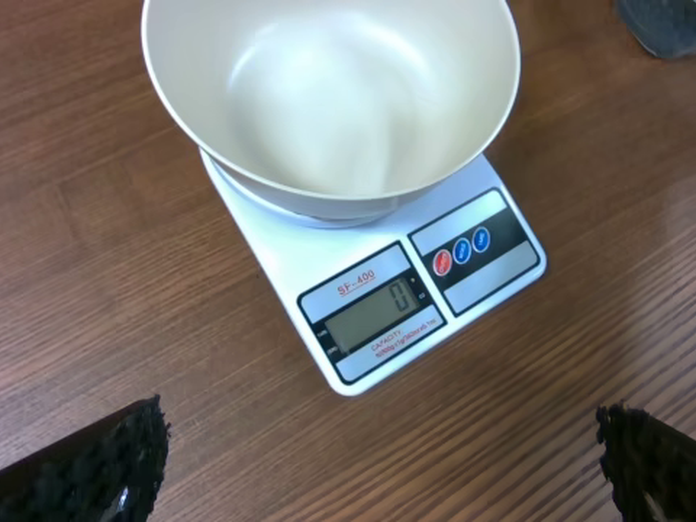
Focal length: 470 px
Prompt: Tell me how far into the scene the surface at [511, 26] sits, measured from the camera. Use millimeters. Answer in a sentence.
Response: In this image, the depth of the surface at [511, 26] is roughly 216 mm.

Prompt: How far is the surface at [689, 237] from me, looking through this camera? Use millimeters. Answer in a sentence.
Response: Seen from the camera, the surface at [689, 237] lies at a depth of 310 mm.

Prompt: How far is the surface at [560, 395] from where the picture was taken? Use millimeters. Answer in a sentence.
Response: Relative to the camera, the surface at [560, 395] sits at a depth of 274 mm.

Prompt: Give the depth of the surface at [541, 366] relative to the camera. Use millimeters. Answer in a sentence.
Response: The estimated depth of the surface at [541, 366] from the camera is 278 mm.

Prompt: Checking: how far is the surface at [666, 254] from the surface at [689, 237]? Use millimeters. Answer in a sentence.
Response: Measured in 3D, the distance from the surface at [666, 254] to the surface at [689, 237] is 26 mm.

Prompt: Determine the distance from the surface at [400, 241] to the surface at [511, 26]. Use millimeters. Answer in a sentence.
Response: The distance from the surface at [400, 241] to the surface at [511, 26] is 123 mm.

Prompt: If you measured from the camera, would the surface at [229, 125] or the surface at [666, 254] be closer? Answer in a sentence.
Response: Checking the surface at [229, 125] against the surface at [666, 254], the one with less depth is the surface at [229, 125].

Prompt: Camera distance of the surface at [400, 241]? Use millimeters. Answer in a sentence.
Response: The surface at [400, 241] lies at roughly 270 mm from the camera.

